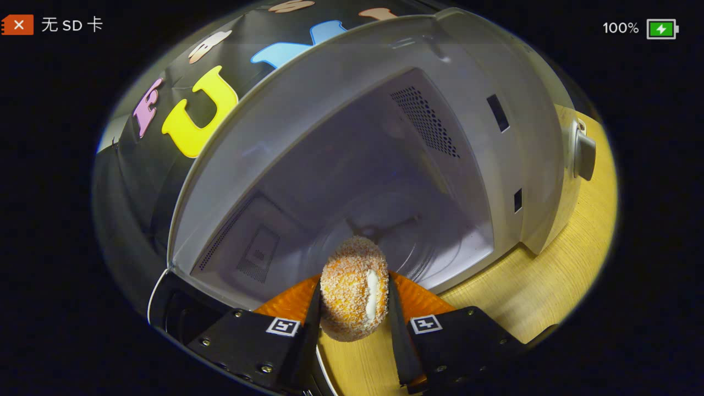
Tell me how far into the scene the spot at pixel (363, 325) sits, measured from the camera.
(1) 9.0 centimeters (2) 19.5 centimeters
1
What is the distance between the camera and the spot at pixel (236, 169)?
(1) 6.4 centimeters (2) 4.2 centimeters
1
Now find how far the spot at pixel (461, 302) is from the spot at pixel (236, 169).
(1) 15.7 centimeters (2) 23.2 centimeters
2
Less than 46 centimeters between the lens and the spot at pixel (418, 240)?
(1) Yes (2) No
1
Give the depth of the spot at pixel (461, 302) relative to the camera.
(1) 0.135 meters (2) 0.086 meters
1
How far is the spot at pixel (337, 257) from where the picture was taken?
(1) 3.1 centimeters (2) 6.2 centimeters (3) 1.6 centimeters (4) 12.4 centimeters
4
